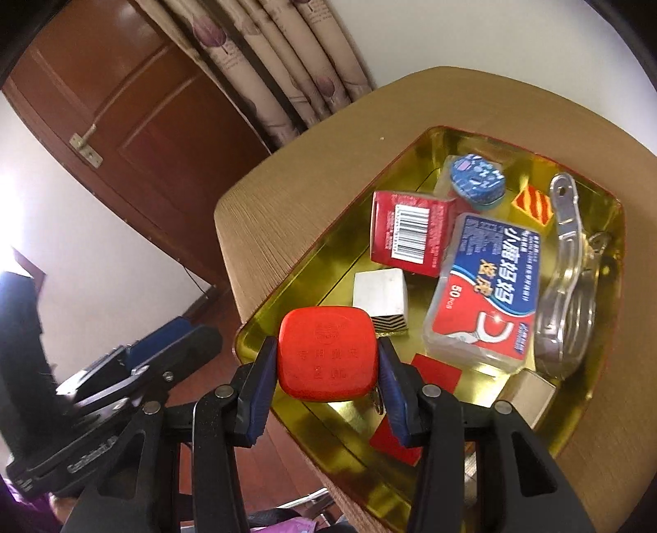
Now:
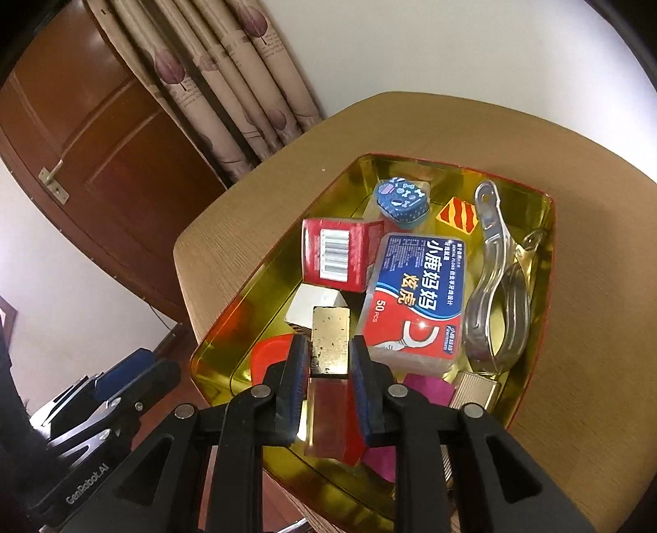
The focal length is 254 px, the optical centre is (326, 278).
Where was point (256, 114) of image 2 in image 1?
[303, 80]
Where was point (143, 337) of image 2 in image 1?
[176, 300]
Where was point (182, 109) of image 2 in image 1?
[223, 72]
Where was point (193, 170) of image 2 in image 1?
[235, 133]
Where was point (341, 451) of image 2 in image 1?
hidden
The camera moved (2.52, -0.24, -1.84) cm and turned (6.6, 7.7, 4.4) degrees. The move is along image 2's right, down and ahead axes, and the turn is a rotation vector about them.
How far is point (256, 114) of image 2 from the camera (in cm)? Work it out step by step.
Same point in image 1: (303, 80)
Lens distortion: too large to triangulate
Estimated depth ≈ 68.0 cm
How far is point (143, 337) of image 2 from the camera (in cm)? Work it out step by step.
Same point in image 1: (176, 300)
Lens distortion: too large to triangulate
Estimated depth ≈ 106.6 cm
